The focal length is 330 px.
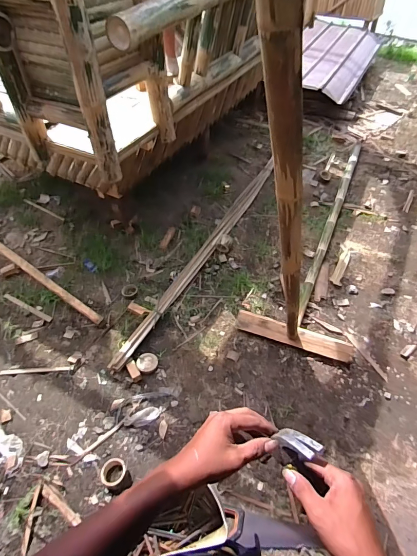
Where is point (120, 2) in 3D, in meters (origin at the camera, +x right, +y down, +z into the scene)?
(-0.336, -1.058, 1.277)

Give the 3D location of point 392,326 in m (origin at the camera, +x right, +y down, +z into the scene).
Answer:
(1.023, 0.268, 1.854)

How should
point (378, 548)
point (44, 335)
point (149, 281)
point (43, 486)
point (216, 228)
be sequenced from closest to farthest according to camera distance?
point (378, 548) → point (43, 486) → point (44, 335) → point (149, 281) → point (216, 228)

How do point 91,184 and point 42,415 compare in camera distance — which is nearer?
point 42,415

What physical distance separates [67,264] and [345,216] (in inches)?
81.28

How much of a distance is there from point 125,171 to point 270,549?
2.07 m

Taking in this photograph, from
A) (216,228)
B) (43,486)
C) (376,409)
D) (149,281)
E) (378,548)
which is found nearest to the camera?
(378,548)

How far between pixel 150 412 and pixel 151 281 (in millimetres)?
842

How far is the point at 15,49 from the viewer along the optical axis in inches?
52.64

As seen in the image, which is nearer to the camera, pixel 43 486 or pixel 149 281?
pixel 43 486

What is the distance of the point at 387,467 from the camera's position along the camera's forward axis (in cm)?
137.3

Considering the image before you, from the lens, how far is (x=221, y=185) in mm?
2821

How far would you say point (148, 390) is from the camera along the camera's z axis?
163.4 centimetres

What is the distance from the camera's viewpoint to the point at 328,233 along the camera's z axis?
7.690 ft

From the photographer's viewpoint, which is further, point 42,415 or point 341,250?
point 341,250

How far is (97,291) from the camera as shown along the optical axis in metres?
2.12

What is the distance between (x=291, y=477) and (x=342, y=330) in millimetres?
1555

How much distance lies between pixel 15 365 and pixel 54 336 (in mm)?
240

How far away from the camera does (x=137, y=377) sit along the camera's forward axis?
166.9 cm

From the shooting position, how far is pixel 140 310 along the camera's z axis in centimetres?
195.4

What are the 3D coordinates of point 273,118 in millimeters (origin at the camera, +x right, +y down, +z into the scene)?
(118, -288, 603)

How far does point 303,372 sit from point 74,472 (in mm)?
1133

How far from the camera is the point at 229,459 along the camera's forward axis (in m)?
0.40
